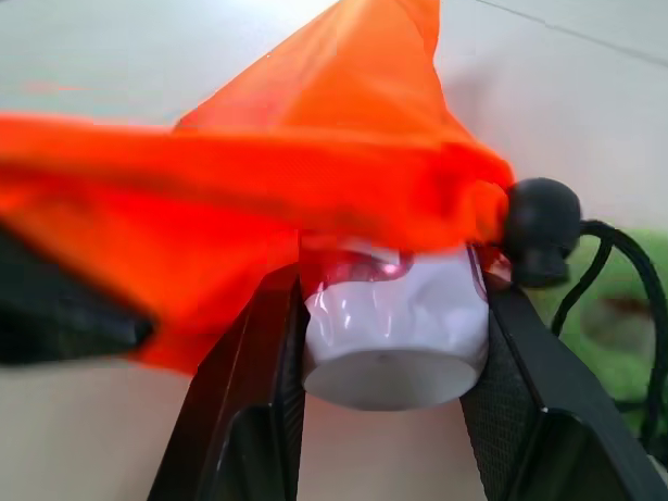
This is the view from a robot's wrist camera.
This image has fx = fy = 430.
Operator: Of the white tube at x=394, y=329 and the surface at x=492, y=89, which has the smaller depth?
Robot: The white tube at x=394, y=329.
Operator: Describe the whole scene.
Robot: Two black gripper fingers hold a glossy white and red object over a pale surface. Bright orange fabric with a black toggle and cord drapes across the view, and a blurry dark shape pokes in from the left. Something green lies out of focus on the right.
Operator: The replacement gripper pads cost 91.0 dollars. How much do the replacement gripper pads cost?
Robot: The replacement gripper pads cost 91.0 dollars.
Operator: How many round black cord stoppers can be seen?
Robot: Just one
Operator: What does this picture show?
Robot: A black gripper holds a shiny white and red object beside a bright orange fabric item with a black cord.
